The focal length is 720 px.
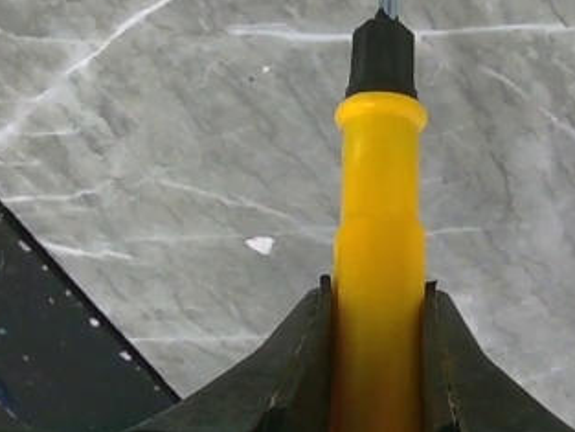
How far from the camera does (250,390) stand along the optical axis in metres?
0.095

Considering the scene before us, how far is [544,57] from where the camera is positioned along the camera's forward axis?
8.47 inches

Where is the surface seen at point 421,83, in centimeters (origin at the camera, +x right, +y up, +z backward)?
(4.2, 4.2, -22.5)

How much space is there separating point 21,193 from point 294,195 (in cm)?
9.4

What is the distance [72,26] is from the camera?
22.6 cm

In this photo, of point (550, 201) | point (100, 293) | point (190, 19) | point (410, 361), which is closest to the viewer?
point (410, 361)

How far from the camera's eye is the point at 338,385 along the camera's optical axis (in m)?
0.095

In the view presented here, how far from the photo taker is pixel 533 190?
24.3cm

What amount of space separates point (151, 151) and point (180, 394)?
12.1cm

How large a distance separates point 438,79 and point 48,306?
172mm

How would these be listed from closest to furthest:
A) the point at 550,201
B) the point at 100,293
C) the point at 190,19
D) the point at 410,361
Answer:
the point at 410,361, the point at 190,19, the point at 550,201, the point at 100,293

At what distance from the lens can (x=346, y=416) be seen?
8.7 centimetres

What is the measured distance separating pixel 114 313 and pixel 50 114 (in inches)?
3.42

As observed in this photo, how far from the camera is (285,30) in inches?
8.63

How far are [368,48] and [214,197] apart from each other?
0.148 metres

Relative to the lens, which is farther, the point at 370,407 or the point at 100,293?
the point at 100,293

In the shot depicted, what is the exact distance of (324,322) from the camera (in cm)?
12.3

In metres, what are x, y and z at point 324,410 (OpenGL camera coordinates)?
(0.004, -0.023, -0.086)

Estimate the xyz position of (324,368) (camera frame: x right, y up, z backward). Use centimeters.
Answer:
(0.5, -2.1, -10.1)

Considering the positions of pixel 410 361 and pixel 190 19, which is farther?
pixel 190 19

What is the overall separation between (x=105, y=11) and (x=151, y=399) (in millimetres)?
171

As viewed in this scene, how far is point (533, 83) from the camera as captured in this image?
0.722ft

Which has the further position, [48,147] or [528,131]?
[48,147]
